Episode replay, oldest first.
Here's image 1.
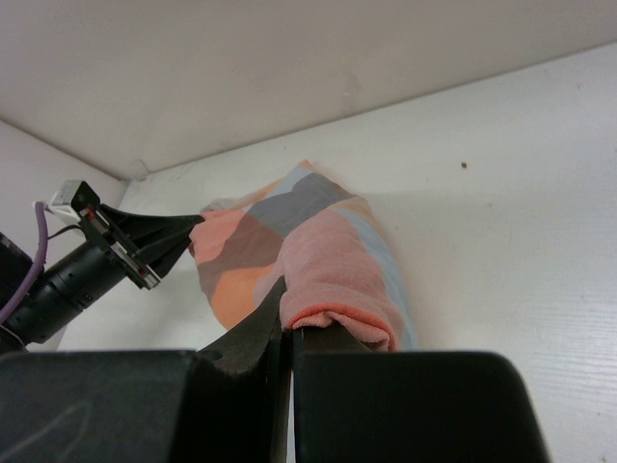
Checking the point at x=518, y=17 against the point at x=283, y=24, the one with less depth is the point at x=518, y=17.
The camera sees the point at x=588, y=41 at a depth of 33.0 cm.
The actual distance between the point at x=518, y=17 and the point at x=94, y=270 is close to 46.5 cm.
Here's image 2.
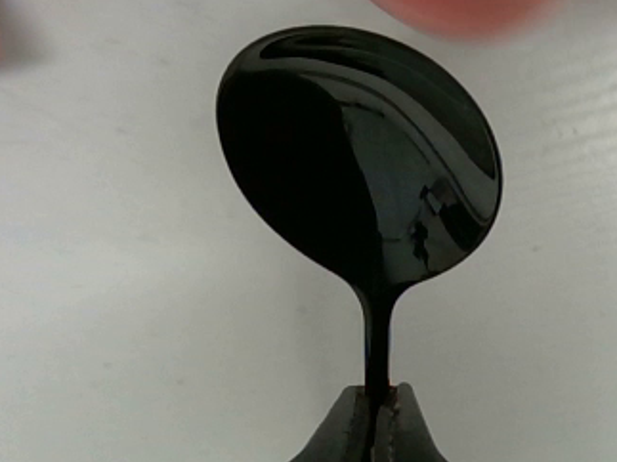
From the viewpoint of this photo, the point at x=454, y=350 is 20.2 cm away.
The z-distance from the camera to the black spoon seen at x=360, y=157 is 12.7 cm.
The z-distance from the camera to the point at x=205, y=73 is 17.8 cm.
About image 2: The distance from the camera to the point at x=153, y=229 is 20.0 cm.
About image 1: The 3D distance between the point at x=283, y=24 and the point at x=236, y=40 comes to 6.2 cm.
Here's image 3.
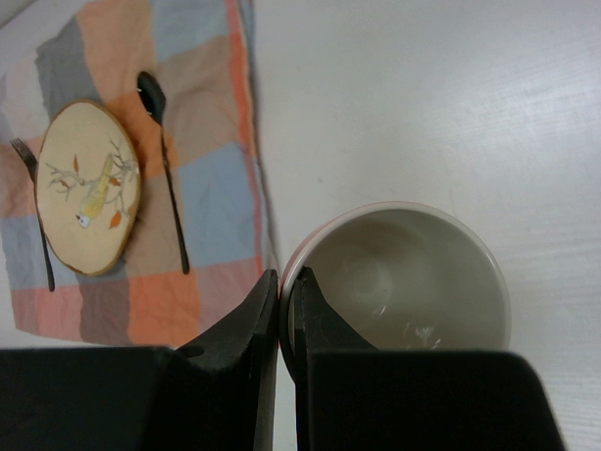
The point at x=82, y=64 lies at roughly 42.4 cm from the camera.
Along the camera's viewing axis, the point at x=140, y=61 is 38.4 cm out.
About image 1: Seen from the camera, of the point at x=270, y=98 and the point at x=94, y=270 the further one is the point at x=270, y=98.
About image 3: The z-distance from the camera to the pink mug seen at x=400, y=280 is 19.2 cm.
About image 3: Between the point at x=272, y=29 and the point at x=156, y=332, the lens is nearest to the point at x=272, y=29.
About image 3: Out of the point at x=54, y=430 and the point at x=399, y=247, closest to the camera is the point at x=54, y=430.
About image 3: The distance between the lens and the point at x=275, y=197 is 34.1 cm.
